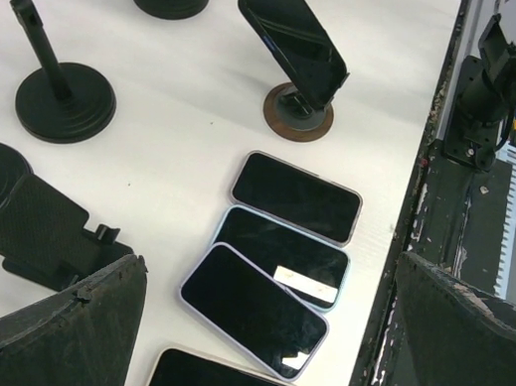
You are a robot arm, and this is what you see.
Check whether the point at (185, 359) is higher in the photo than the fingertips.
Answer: no
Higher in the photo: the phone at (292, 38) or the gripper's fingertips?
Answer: the phone at (292, 38)
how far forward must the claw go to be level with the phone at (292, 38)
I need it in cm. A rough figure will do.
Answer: 35 centimeters
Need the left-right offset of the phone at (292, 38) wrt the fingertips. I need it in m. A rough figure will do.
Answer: 0.02 meters to the right
